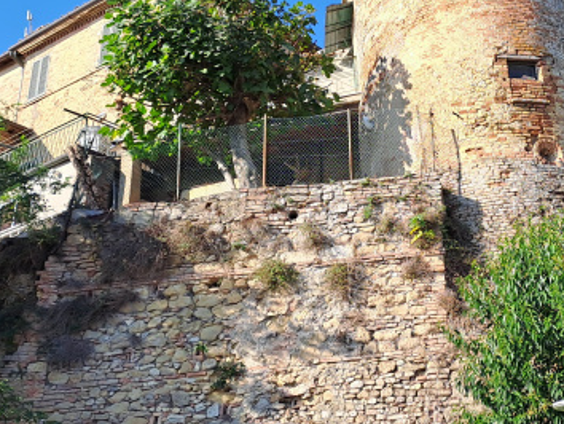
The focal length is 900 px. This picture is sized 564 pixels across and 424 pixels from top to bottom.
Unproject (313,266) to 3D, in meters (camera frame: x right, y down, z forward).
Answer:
(0.53, 0.90, 14.99)

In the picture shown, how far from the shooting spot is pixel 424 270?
574 inches

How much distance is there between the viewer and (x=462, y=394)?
1353cm

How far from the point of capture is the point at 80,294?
15.5 metres

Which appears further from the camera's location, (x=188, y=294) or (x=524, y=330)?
(x=188, y=294)

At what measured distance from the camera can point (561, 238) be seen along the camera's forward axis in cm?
1239

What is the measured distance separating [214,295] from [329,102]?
603 cm

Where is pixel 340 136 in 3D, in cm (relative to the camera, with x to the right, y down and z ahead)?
(109, -142, 1679)

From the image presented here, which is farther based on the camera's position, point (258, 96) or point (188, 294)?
point (258, 96)

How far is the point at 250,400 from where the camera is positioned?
46.5ft

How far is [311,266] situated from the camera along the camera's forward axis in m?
15.0

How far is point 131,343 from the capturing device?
49.0ft

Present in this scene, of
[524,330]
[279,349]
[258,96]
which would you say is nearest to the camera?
[524,330]

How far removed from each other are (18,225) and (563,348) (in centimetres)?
1017

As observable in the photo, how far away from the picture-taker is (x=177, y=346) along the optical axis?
14780 mm

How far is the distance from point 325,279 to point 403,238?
146cm

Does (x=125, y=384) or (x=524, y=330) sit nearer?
(x=524, y=330)

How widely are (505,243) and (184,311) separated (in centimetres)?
536

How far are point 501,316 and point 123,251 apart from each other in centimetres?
675

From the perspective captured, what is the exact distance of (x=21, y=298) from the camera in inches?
614

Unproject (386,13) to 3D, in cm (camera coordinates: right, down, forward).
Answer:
(210, -401, 1784)

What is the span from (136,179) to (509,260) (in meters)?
8.76

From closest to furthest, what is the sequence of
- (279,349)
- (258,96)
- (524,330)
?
(524,330), (279,349), (258,96)
